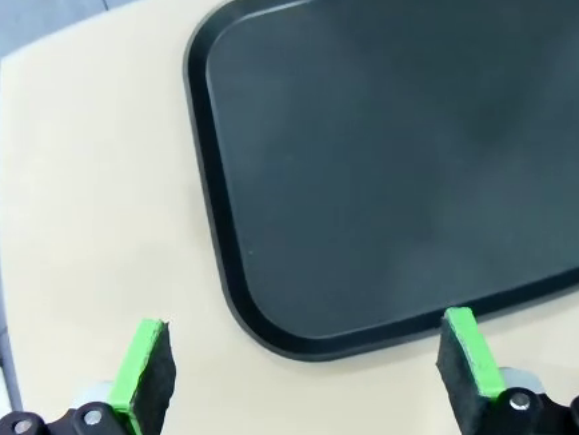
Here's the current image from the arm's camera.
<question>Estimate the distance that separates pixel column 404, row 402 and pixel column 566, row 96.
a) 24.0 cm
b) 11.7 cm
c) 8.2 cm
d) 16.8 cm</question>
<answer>a) 24.0 cm</answer>
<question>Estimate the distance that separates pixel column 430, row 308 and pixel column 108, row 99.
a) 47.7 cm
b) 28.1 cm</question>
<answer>b) 28.1 cm</answer>
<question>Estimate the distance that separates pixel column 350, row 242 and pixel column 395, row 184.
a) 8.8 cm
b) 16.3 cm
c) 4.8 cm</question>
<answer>c) 4.8 cm</answer>
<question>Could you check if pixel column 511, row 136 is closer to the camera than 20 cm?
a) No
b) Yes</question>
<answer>a) No</answer>
